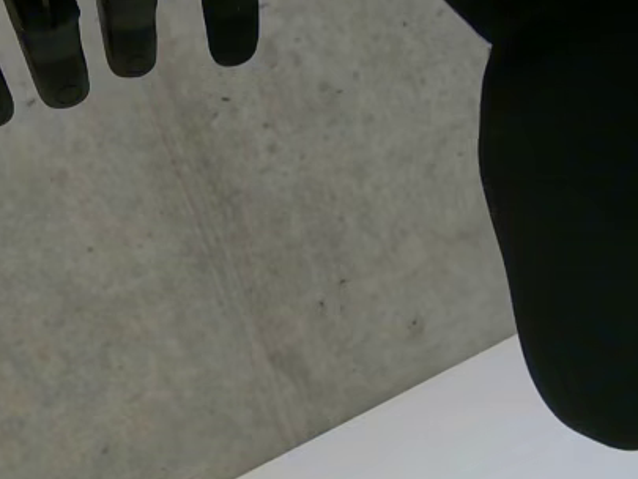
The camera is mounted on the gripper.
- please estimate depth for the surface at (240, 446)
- 72.8 centimeters
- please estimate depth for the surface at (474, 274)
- 86.8 centimeters
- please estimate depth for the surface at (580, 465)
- 52.4 centimeters
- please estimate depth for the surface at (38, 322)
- 64.7 centimeters
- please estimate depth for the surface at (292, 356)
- 76.0 centimeters
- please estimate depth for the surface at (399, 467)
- 62.2 centimeters
